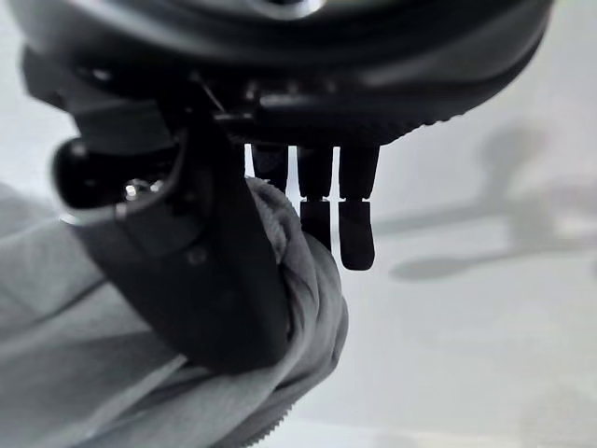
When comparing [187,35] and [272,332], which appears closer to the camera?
[187,35]

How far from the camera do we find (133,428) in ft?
0.216

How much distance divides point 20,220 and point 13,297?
0.034 metres

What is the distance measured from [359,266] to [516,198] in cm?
22.9

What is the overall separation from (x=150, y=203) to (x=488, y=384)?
423 mm

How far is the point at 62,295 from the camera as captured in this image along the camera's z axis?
6.1 centimetres

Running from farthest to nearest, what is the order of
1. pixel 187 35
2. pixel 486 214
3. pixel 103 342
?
pixel 486 214 > pixel 103 342 > pixel 187 35

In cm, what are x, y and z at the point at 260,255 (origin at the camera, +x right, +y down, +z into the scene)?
(-0.9, 0.5, 7.1)

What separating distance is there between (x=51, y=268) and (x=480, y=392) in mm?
436

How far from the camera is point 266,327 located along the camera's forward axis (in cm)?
7.4

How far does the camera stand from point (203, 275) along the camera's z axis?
64 millimetres

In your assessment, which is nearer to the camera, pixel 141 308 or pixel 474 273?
pixel 141 308

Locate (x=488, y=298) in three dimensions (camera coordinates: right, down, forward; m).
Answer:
(0.210, 0.071, 0.311)

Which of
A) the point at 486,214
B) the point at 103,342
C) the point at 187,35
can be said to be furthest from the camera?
the point at 486,214

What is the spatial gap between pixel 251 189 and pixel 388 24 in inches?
1.82

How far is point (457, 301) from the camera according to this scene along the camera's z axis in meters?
0.321

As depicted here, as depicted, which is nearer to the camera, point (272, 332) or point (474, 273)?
point (272, 332)

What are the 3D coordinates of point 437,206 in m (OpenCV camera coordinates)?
(0.149, -0.028, 0.299)

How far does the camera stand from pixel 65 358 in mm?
61

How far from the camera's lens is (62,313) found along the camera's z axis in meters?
0.061

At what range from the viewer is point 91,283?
63mm

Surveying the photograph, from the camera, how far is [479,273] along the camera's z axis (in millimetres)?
307

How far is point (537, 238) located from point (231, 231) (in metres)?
0.334
